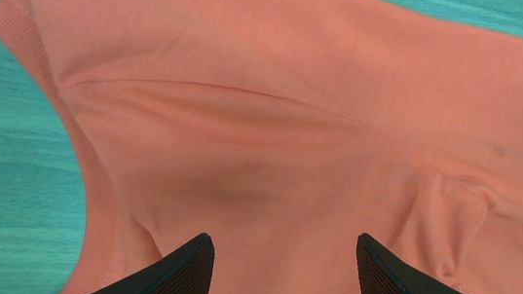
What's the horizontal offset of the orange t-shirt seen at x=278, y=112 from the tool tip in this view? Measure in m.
That's 0.005 m to the left.
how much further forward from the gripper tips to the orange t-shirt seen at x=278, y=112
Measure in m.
It's 0.077 m.
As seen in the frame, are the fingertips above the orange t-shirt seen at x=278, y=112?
No.
